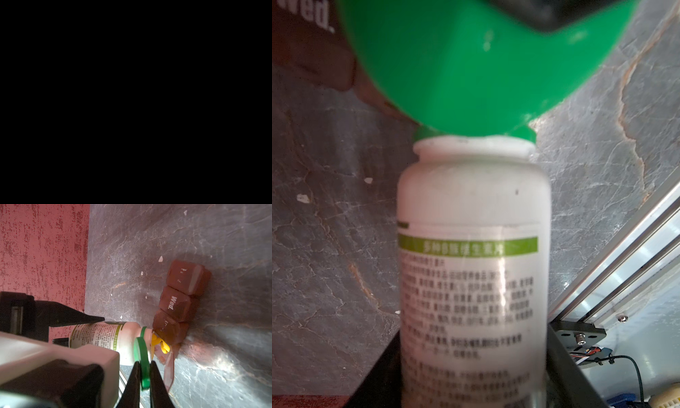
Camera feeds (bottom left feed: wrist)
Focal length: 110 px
straight-line distance point (263, 294) to the containers near (176, 306)	0.068 meters
the containers near (176, 306) camera range	0.122 meters
deeper object, point (263, 294) vs point (131, 223)	point (131, 223)
